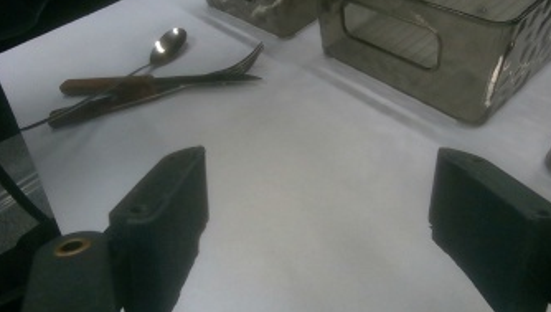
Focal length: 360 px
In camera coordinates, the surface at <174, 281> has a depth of 77 mm.
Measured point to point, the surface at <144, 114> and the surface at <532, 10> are 283 mm apart.
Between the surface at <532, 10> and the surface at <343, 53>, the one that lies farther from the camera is the surface at <343, 53>.
